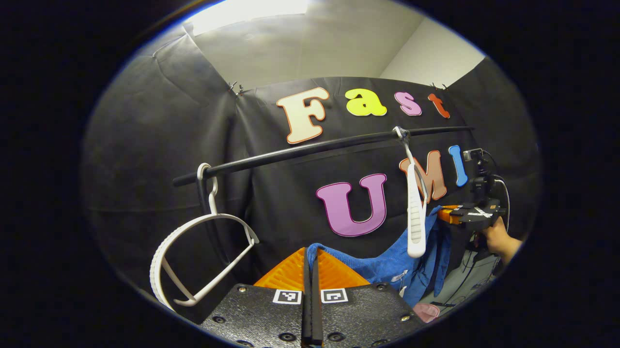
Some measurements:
[INFO] the spot at pixel (276, 74) depth from viewpoint (millimetres): 1336
[INFO] the spot at pixel (338, 123) or the spot at pixel (384, 76) farther away: spot at pixel (384, 76)
[INFO] the spot at pixel (430, 159) depth (from camera) (millimetres): 642
[INFO] nearer item, the spot at pixel (330, 98) vs the spot at pixel (226, 205): spot at pixel (226, 205)
[INFO] est. distance the spot at pixel (430, 159) to the spot at pixel (330, 98) (millimetres): 650
[INFO] the spot at pixel (388, 200) observed depth (millimetres): 640
